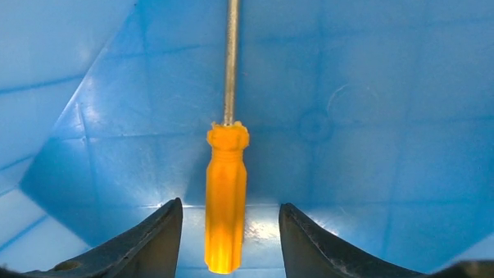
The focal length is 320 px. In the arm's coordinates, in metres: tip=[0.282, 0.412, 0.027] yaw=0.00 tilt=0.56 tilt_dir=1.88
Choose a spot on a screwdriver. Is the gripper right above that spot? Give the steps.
Screwdriver: at (227, 198)
Going straight down, the gripper lands at: (229, 209)
Gap right in the image: about 0.002 m
Gap up in the image: about 0.012 m
Image right, in the arm's axes = (cos(yaw), sin(yaw)) = (cos(0.00), sin(0.00)) = (1.000, 0.000)
Image up, in the arm's axes = (-sin(yaw), cos(yaw)) = (0.000, 1.000)
Move = gap right * image right + gap up * image up = 0.002 * (1.000, 0.000) + 0.012 * (0.000, 1.000) = (0.002, 0.012) m
Goal = tip + move = (0.282, 0.412) + (0.002, 0.012) = (0.284, 0.424) m
Distance to move = sqrt(0.002^2 + 0.012^2) = 0.012 m
Lined up (within 0.02 m)? 0.012 < 0.02, so yes
